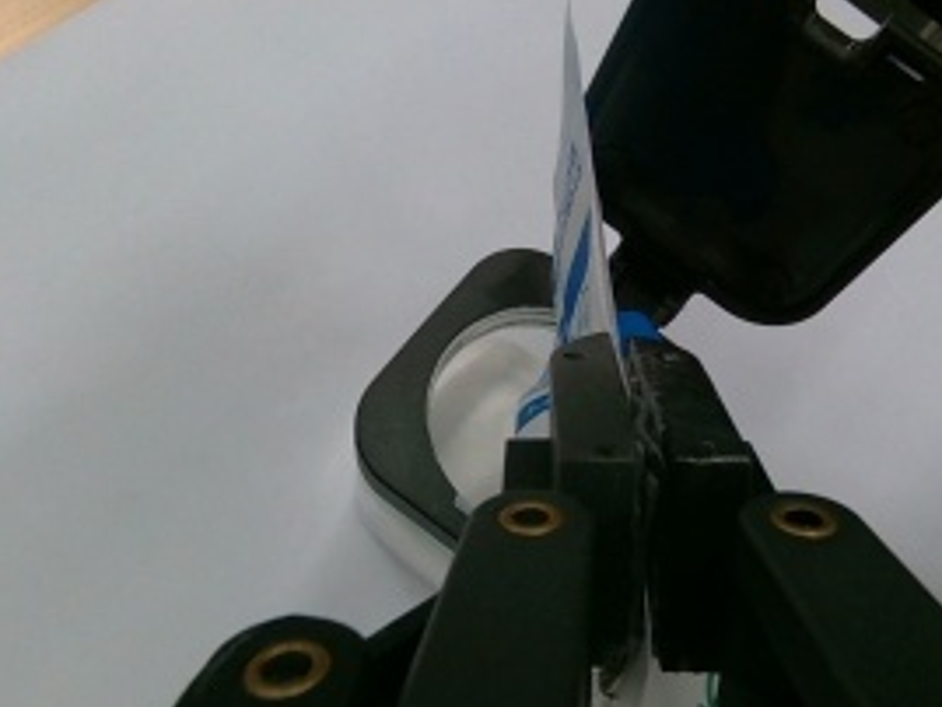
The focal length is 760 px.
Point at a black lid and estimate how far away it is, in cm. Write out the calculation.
Position in the image: (782, 131)
Edge pixels: (606, 60), (912, 222)
Apparent span = sqrt((912 - 606)^2 + (222 - 60)^2) = 346 px
True span ≈ 7.3 cm
Depth = focal length * true span / apparent span = 760 * 7.3 / 346 = 16.0 cm
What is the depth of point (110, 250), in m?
0.25
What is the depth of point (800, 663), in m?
0.06
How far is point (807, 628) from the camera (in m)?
0.06
